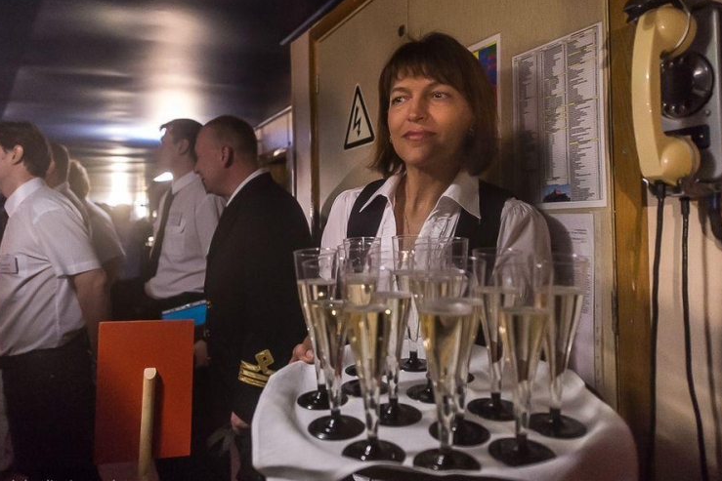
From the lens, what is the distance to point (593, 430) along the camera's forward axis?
2.22 ft

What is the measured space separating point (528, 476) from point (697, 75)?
0.80 meters

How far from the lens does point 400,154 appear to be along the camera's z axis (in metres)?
1.29

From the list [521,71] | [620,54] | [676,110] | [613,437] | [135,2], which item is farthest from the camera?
[135,2]

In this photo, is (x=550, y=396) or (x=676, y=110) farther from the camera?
(x=676, y=110)

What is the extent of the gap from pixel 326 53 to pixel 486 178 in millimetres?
1262

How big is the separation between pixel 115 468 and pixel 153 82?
60.6 inches

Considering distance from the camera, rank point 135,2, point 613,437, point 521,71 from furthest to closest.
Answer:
point 135,2, point 521,71, point 613,437

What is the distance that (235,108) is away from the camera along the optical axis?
6.29 feet

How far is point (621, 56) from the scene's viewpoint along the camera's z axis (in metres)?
1.03

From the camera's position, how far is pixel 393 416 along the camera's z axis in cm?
76

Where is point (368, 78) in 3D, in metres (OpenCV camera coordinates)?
(0.03, -0.74, 2.00)

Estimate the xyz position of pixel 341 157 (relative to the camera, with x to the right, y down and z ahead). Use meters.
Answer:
(-0.10, -0.42, 2.21)

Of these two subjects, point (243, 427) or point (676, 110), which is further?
point (243, 427)

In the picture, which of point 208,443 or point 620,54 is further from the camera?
point 208,443

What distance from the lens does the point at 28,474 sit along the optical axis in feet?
5.15

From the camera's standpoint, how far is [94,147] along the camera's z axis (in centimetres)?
167

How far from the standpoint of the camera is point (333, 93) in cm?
226

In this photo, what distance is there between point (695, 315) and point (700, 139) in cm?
36

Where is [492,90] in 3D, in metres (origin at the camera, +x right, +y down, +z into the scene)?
(0.40, -0.46, 1.35)

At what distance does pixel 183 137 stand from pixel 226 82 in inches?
14.0

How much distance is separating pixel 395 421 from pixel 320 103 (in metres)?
1.93

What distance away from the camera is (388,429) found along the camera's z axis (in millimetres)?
725
